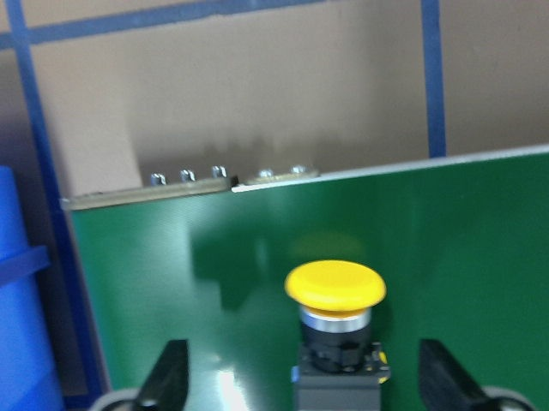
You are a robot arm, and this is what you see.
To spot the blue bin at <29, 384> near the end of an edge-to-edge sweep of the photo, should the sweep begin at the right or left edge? right
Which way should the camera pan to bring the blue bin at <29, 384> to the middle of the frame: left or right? left
